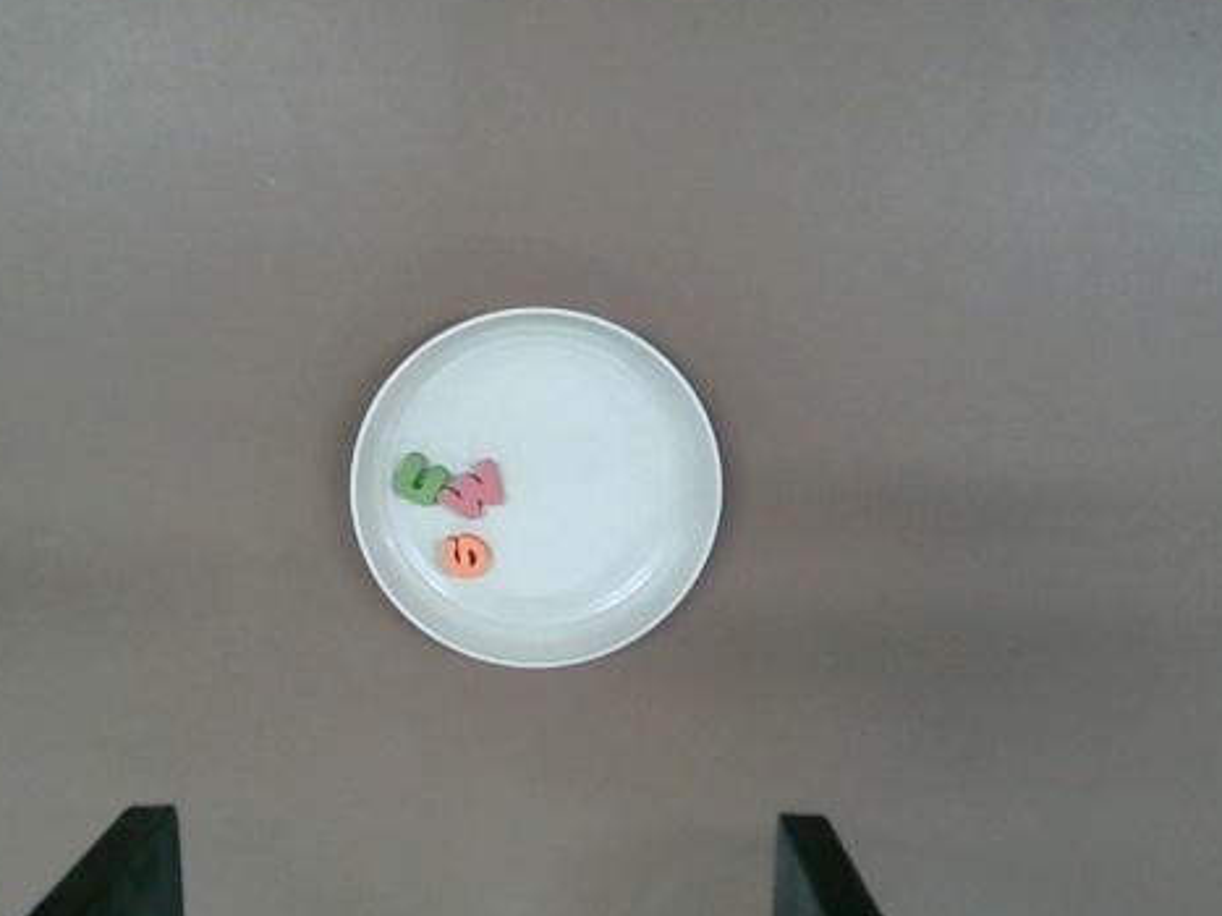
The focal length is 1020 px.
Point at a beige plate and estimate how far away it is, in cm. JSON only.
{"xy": [600, 399], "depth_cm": 55.0}
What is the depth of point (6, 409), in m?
0.554
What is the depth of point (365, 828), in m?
0.615
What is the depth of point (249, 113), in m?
0.520
